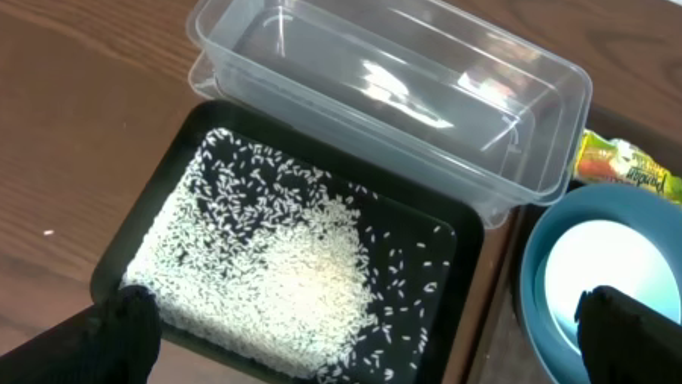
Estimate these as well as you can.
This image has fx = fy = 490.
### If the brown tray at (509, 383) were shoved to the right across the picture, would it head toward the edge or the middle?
the edge

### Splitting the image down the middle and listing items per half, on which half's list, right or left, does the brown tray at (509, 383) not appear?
left

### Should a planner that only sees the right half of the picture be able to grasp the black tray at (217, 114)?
no

